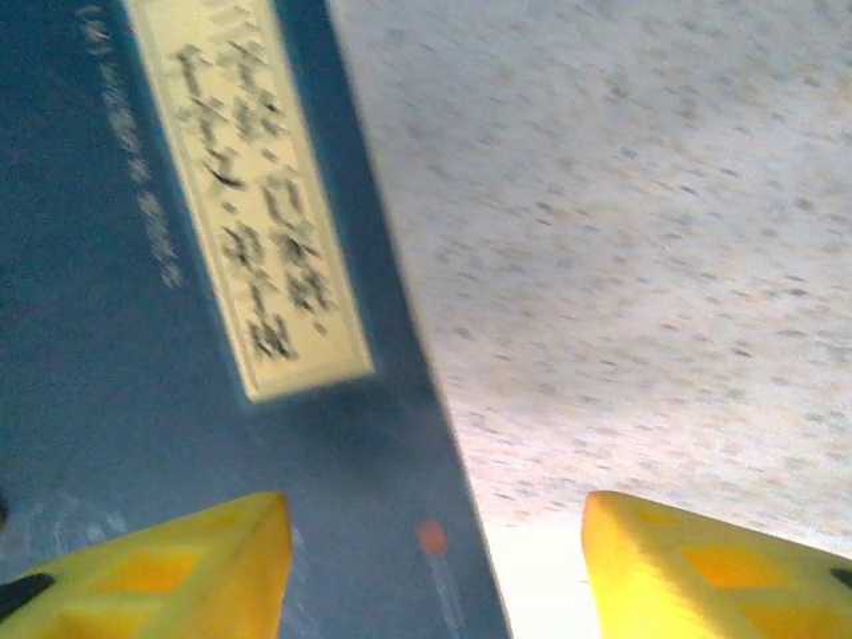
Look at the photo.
how far till the fingertips are even with the cream title label at (246, 200)
Answer in m. No need to be exact.
Answer:
0.04 m
Where does the cream title label at (246, 200) lie vertically with respect to the gripper's line of approach, according to the wrist camera in m? No need to be exact.
Answer:
0.05 m up
left or right of the jaws: the cream title label at (246, 200)
Answer:
left
